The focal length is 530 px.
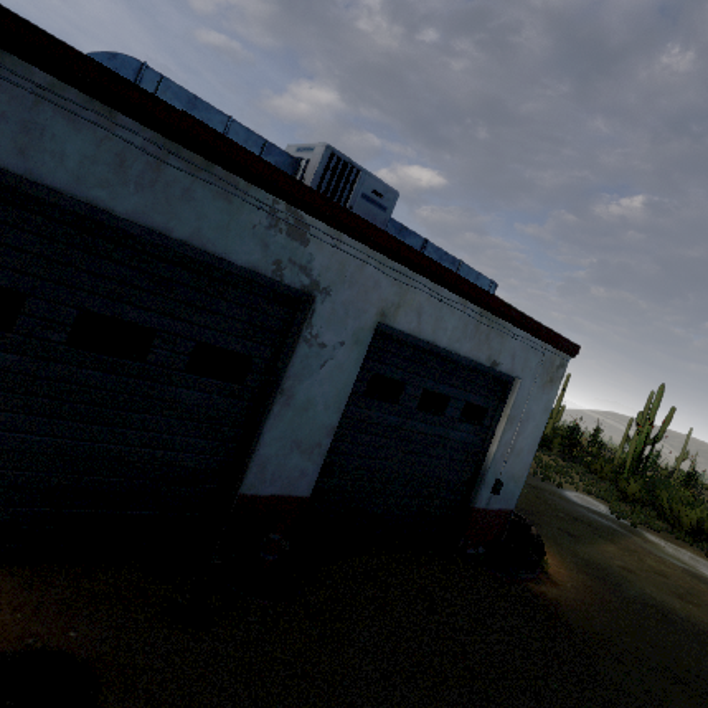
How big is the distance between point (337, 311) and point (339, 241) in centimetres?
83

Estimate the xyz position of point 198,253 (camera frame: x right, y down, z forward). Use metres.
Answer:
(-1.48, -1.00, 5.35)

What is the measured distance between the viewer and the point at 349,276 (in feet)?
20.8

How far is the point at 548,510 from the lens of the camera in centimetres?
1750

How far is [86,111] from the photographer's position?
4.40m

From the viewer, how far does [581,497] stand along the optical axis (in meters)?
24.5

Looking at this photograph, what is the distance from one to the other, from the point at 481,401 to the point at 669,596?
8.38 m

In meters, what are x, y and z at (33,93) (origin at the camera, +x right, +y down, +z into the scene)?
(-2.37, -1.97, 4.17)

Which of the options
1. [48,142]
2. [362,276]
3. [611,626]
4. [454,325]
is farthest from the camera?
[611,626]

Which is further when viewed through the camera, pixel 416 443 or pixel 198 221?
pixel 416 443

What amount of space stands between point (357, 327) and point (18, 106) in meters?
3.85

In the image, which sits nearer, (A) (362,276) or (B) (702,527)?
(A) (362,276)

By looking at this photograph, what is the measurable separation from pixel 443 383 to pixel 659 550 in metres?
15.7

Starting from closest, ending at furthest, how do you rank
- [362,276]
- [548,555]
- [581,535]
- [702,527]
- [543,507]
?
[362,276] → [548,555] → [581,535] → [543,507] → [702,527]

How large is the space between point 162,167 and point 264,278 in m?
1.50

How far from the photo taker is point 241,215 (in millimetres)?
5367

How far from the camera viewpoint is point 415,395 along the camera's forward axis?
308 inches

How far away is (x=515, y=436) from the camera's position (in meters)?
9.47

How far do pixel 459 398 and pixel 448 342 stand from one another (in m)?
1.22

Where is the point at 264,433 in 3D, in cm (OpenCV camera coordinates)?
(-97, 88, 626)

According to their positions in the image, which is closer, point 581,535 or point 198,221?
point 198,221

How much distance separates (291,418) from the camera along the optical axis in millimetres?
6422

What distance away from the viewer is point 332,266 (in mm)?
6153
